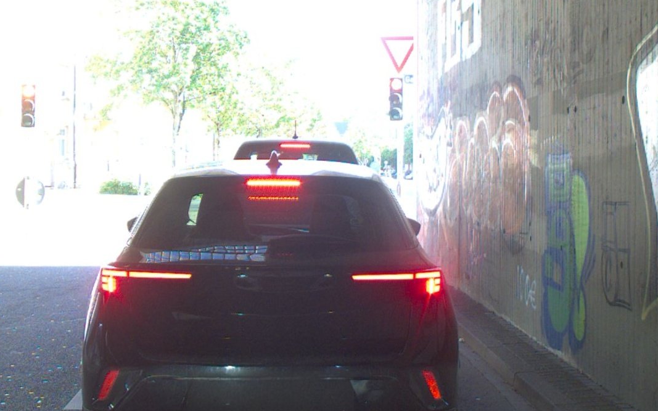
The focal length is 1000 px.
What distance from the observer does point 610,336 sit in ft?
22.0

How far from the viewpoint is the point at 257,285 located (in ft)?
13.9

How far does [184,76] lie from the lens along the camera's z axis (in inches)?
2095

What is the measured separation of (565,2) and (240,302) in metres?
4.43

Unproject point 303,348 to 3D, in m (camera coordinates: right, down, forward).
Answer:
(-0.11, 0.58, 4.28)

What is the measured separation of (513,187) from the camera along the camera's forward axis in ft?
31.0

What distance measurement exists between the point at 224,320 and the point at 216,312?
0.20 ft

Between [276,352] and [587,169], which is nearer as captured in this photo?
[276,352]

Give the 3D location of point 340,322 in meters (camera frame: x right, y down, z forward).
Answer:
(0.05, 0.49, 4.37)

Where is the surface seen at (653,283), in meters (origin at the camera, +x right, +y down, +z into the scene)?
(1.93, 0.44, 5.96)

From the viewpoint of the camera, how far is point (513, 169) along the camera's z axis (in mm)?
9436

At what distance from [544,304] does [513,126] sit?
1841mm

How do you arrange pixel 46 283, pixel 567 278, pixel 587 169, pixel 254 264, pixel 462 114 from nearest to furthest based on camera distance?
pixel 254 264 < pixel 587 169 < pixel 567 278 < pixel 462 114 < pixel 46 283

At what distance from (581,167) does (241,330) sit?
387cm

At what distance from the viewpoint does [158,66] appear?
179 feet

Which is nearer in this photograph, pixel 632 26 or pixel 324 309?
pixel 324 309

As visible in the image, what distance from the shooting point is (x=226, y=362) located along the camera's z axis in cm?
424

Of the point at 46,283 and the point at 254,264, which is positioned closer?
the point at 254,264

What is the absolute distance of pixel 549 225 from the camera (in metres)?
8.21

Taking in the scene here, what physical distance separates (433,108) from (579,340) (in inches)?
287

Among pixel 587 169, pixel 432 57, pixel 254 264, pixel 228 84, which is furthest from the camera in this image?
pixel 228 84

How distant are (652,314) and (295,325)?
274 cm

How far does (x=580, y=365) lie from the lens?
7.29 m
